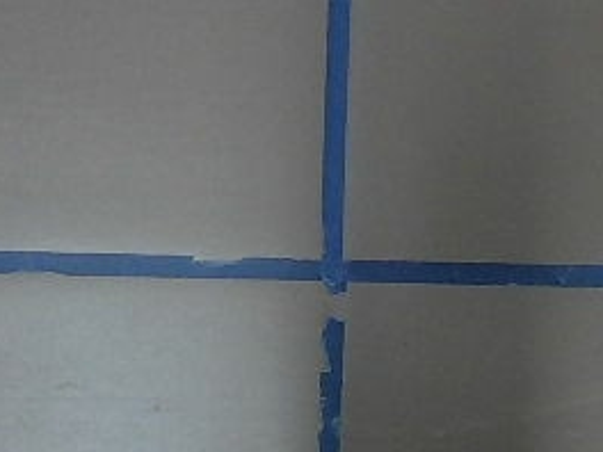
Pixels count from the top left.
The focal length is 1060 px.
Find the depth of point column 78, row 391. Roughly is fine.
About 19 inches from the camera.
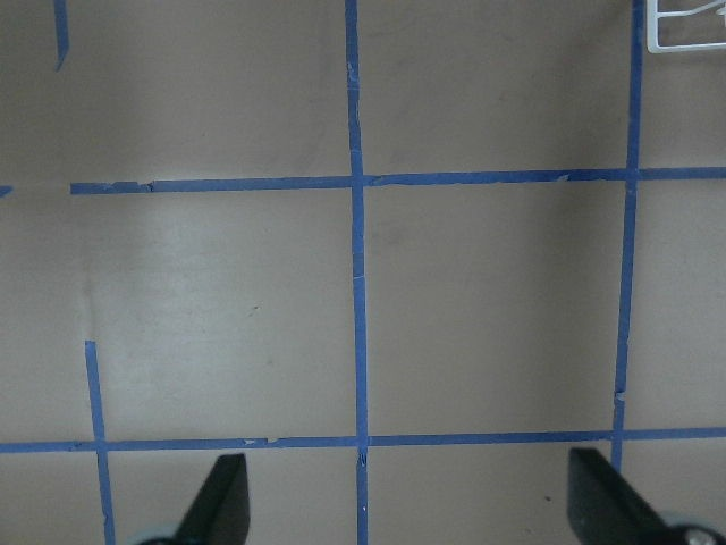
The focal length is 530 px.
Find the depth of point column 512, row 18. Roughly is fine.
About 17 inches from the camera.
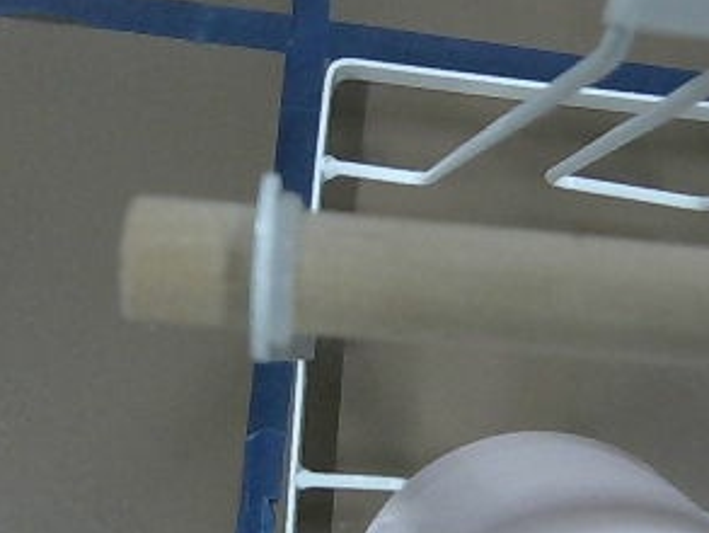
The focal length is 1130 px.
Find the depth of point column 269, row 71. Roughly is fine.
About 12 inches from the camera.
